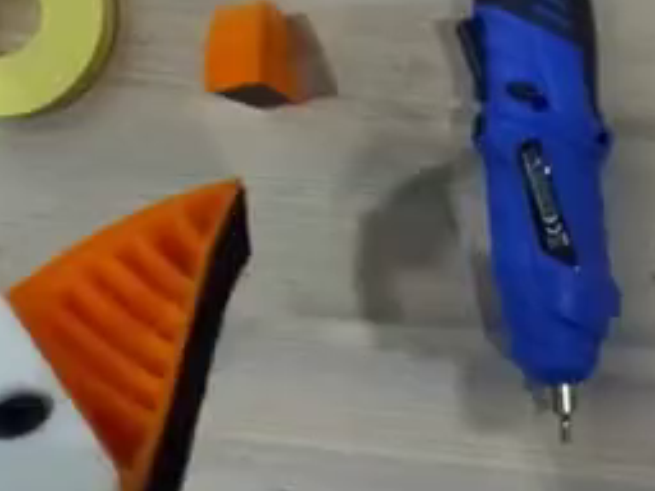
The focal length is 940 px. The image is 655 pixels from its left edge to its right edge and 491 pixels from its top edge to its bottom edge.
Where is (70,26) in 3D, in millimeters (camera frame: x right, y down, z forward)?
(-110, -95, 409)

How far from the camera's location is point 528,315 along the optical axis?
367 millimetres

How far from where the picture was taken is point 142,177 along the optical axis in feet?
1.397

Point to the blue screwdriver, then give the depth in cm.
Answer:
(536, 139), 36.1 cm

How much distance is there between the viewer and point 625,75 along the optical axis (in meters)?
0.393

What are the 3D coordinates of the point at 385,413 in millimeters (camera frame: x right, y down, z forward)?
(26, 73, 419)

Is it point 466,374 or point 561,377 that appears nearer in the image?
point 561,377

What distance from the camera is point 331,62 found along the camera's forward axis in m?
0.410

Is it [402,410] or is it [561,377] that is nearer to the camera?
[561,377]

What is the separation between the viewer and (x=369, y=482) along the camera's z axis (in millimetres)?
422

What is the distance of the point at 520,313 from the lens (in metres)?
0.369

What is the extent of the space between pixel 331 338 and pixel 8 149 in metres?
0.167

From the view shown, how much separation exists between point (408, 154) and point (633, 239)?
0.345ft

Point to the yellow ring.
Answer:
[1, 11]

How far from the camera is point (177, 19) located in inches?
16.47

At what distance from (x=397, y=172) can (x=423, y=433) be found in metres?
0.115

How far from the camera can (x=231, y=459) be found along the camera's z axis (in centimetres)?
42.9

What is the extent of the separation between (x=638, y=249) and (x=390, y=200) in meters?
0.110

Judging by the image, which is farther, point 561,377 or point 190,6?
point 190,6
